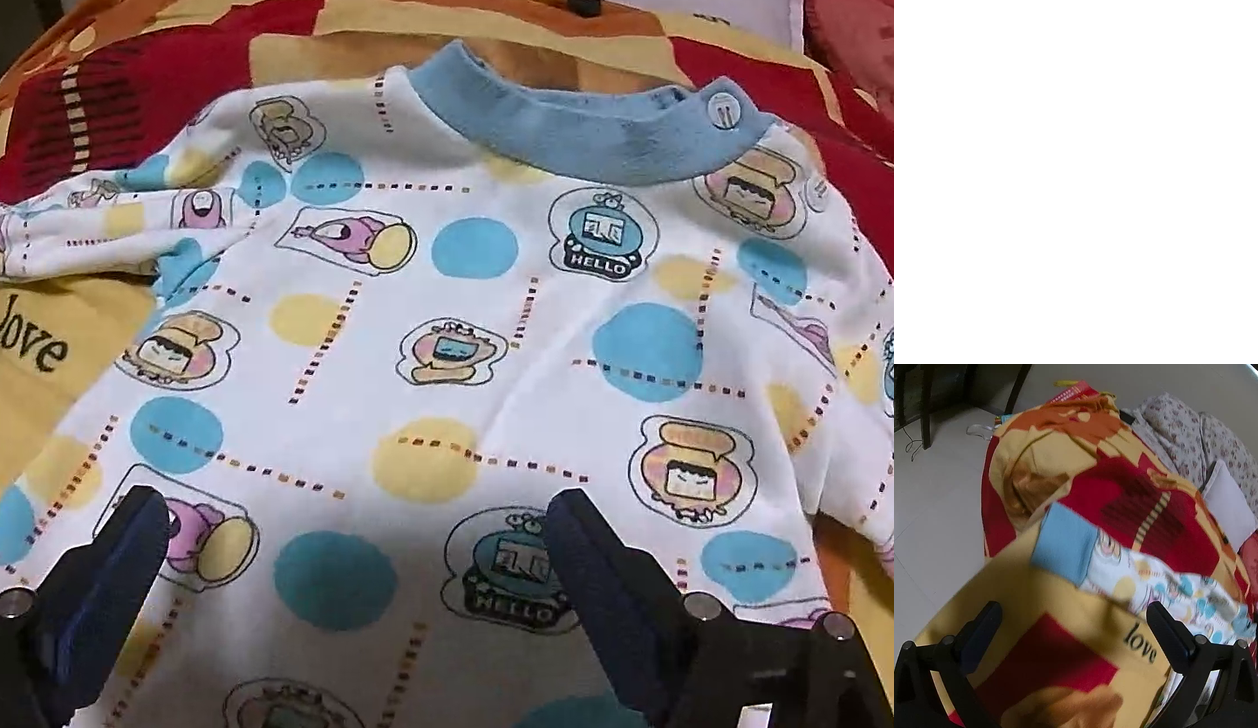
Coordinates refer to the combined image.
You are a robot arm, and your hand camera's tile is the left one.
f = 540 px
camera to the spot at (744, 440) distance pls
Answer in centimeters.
14.1 centimeters
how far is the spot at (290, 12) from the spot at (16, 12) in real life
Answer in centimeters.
159.1 centimeters
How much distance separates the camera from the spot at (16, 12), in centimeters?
96.7 centimeters
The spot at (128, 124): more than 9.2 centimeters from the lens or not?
Yes
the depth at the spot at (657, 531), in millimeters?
140 millimeters
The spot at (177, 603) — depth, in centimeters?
11.8 centimeters
